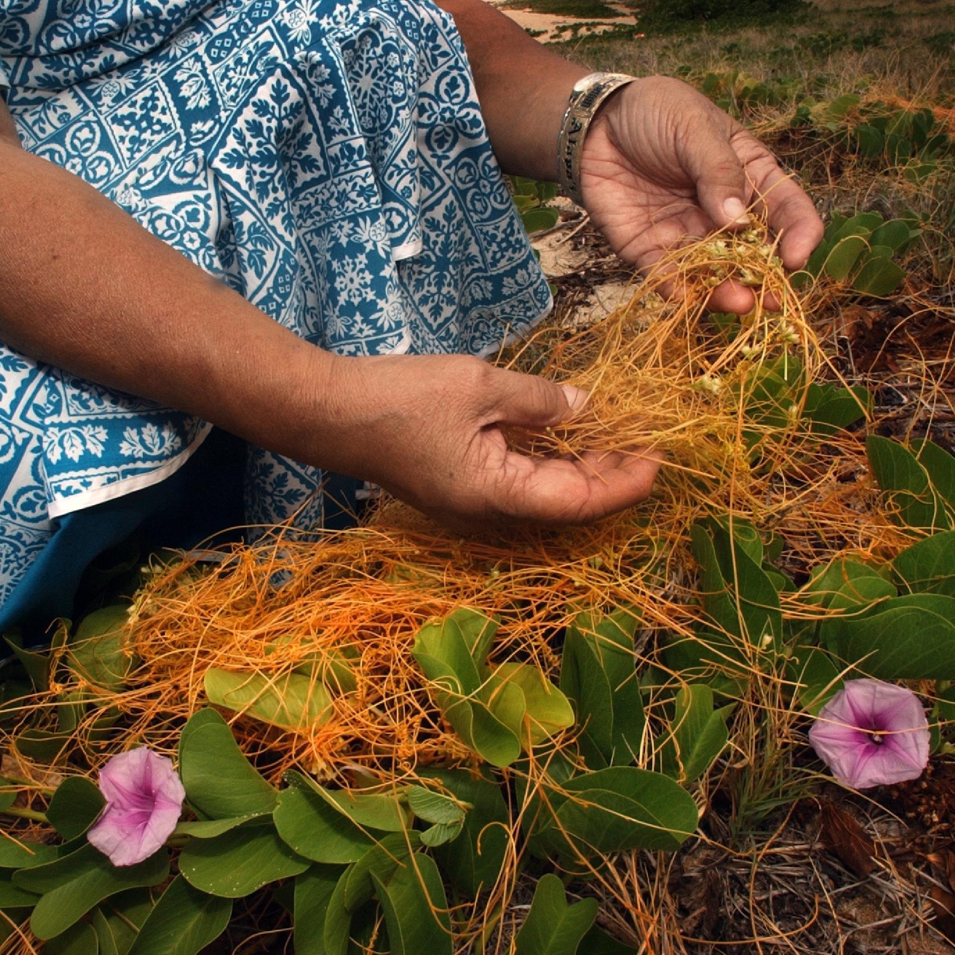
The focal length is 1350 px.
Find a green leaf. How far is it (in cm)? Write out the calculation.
Position in the image: (613, 814)
Edges: (533, 825), (695, 804)
Span in pixels = sqrt((695 - 533)^2 + (825 - 804)^2) = 163 px
True span ≈ 6.1 cm
Depth = focal length * true span / span in pixels = 1350 * 6.1 / 163 = 50.5 cm
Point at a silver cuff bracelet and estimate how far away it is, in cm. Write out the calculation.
Position in the image: (581, 124)
Edges: (561, 186), (601, 72)
Span in pixels = sqrt((601 - 561)^2 + (186 - 72)^2) = 121 px
True span ≈ 6.8 cm
Depth = focal length * true span / span in pixels = 1350 * 6.8 / 121 = 75.9 cm
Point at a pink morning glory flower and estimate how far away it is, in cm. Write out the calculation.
Position in the image: (137, 806)
Edges: (119, 864), (152, 751)
Span in pixels = sqrt((152 - 119)^2 + (864 - 751)^2) = 118 px
True span ≈ 4.6 cm
Depth = focal length * true span / span in pixels = 1350 * 4.6 / 118 = 52.6 cm
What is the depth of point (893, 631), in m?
0.544
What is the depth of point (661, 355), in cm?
70.9
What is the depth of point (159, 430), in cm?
61.8
